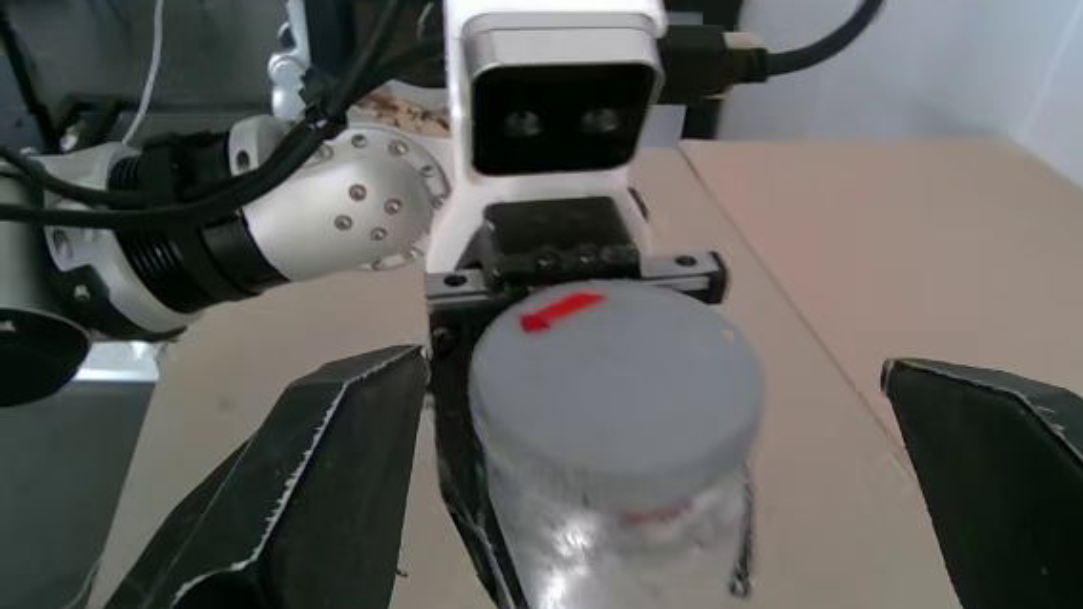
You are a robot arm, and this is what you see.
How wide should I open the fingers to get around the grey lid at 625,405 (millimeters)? Best guess: 46 mm.
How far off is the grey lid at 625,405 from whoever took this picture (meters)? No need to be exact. Roughly 0.12 m.
